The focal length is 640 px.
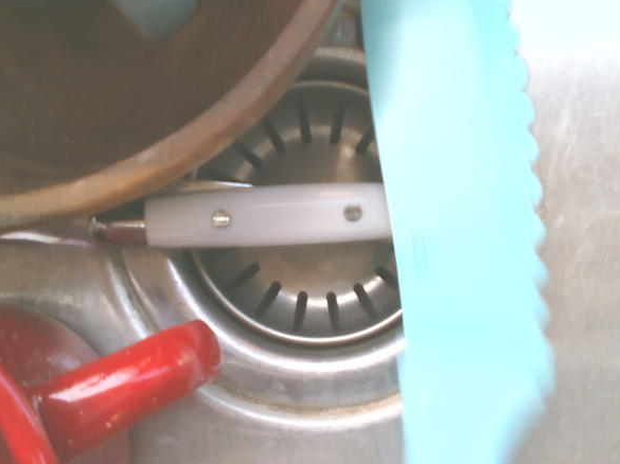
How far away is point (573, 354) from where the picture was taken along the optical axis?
188mm

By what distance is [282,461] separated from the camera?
0.18 metres

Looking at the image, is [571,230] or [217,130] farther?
[571,230]

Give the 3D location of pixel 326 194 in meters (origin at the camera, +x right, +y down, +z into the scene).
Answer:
(0.004, -0.010, 0.168)

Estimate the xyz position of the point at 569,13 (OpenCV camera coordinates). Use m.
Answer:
(0.078, -0.066, 0.192)

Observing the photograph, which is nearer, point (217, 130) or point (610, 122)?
point (217, 130)

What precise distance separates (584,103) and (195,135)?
12.3 centimetres

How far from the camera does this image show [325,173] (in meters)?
0.20

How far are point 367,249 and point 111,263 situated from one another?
0.07 meters

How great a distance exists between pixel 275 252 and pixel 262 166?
27 millimetres

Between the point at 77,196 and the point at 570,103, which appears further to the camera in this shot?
the point at 570,103

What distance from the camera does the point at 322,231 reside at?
168 millimetres

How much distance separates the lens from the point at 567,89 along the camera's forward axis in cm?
19.0

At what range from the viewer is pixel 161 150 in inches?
5.00

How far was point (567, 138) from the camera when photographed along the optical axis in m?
0.19

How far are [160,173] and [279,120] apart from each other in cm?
7.1

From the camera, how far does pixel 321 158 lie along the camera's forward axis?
0.20 m

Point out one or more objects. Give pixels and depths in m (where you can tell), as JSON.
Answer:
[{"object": "drain", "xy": [299, 291]}, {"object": "brown bowl", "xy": [140, 79]}, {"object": "white-handled utensil", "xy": [267, 214], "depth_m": 0.168}, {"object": "turquoise knife", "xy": [458, 238]}]
